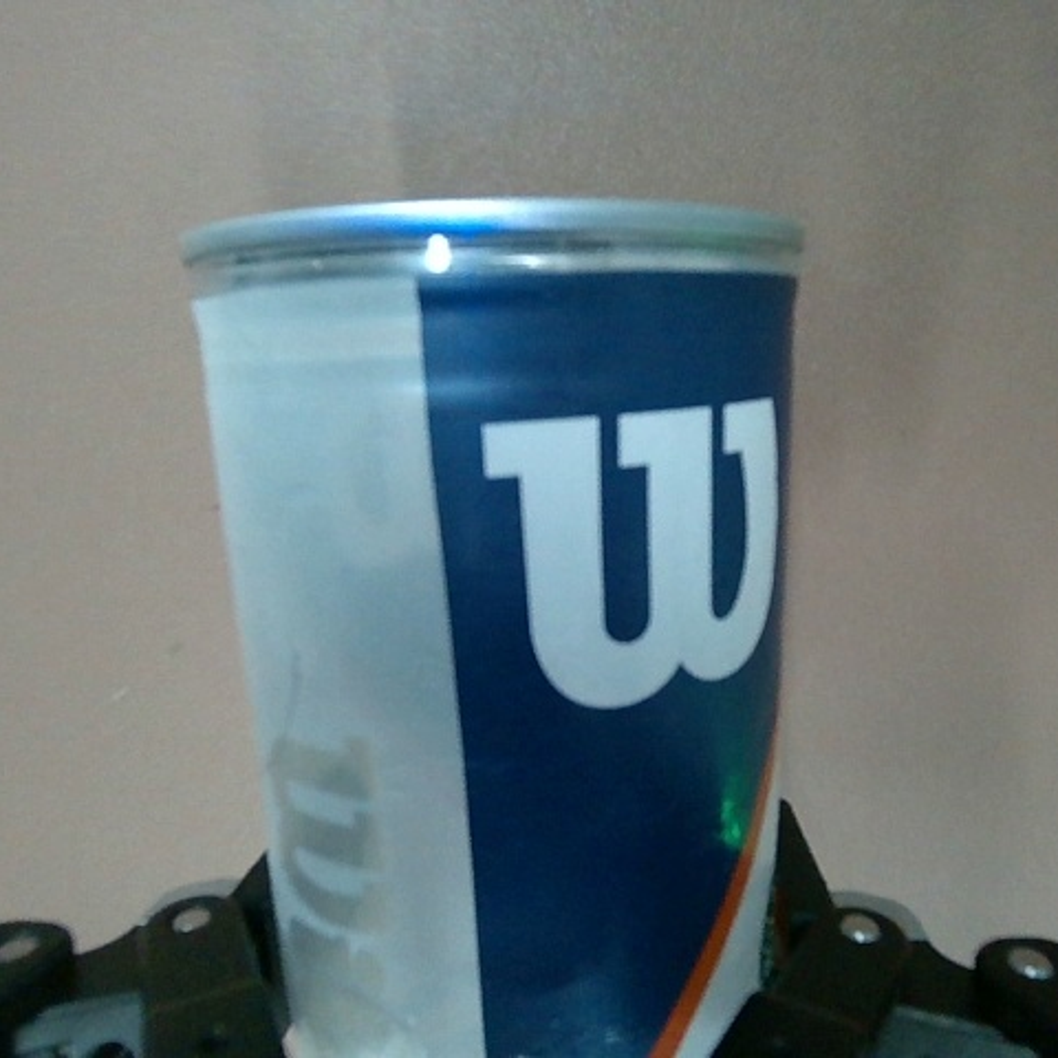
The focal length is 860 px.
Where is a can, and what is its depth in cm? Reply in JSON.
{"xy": [501, 413], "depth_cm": 8.2}
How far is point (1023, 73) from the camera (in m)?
0.17
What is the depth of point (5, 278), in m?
0.19
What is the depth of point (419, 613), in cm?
8.7
